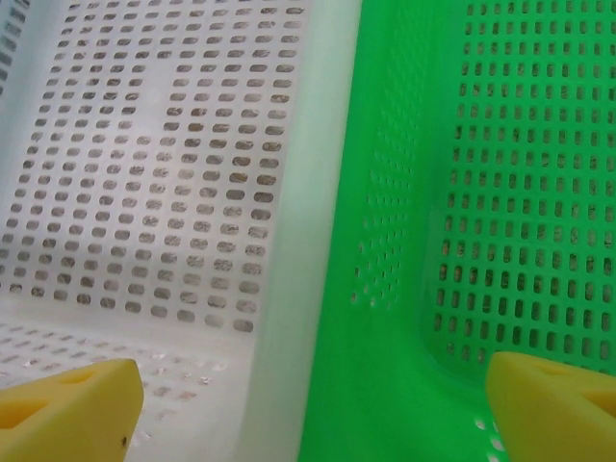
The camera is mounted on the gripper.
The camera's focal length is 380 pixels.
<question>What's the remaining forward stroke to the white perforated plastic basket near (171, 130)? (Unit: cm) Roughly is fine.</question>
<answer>Around 15 centimeters forward.</answer>
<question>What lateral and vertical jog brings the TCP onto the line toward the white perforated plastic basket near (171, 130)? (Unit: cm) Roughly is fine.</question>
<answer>That's 8 centimeters to the left and 3 centimeters up.</answer>
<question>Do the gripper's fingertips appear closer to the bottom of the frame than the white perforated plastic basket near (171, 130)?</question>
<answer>Yes.</answer>
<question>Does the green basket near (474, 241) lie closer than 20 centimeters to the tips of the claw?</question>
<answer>Yes</answer>
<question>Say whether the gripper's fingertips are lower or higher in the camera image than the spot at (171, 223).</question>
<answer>The gripper's fingertips are lower in the camera image.</answer>
